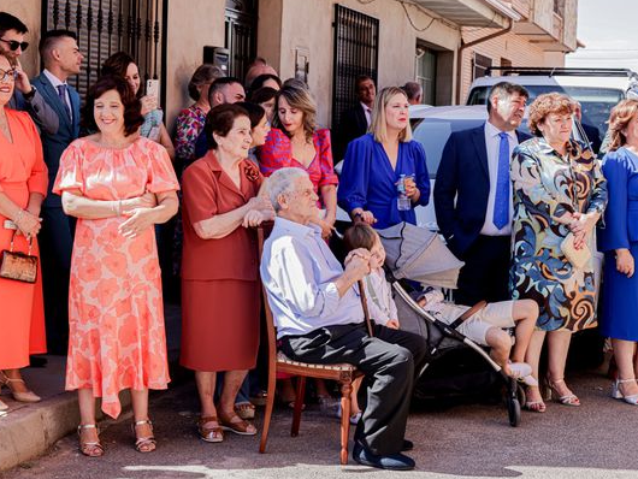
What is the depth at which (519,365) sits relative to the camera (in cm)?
629

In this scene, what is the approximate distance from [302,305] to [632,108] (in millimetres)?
3015

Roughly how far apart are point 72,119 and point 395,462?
299 centimetres

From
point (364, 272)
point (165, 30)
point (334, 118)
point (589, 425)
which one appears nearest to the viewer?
point (364, 272)

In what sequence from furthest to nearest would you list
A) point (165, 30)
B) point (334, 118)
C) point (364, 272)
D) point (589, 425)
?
point (334, 118) > point (165, 30) > point (589, 425) > point (364, 272)

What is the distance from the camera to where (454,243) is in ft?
23.0

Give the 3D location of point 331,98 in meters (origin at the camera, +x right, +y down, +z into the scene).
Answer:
(0.15, -1.66, 12.40)

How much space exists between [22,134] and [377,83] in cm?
880

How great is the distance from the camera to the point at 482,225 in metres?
6.93

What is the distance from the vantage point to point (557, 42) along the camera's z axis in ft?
87.2

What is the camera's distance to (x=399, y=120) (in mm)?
6762

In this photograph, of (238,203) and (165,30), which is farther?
(165,30)

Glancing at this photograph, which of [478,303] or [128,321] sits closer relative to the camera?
[128,321]

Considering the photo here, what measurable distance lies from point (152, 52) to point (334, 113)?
431cm

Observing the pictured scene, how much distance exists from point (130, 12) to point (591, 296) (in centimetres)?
421

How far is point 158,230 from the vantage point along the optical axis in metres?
7.76

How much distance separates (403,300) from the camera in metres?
6.15

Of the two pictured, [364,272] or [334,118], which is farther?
[334,118]

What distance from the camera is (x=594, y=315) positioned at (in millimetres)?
6823

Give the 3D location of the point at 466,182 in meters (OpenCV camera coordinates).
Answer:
(0.97, -0.38, 6.95)

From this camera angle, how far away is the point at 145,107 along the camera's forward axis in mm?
6936

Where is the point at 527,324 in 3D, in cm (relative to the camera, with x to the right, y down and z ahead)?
(129, 52, 657)

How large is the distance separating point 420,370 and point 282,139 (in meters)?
1.73
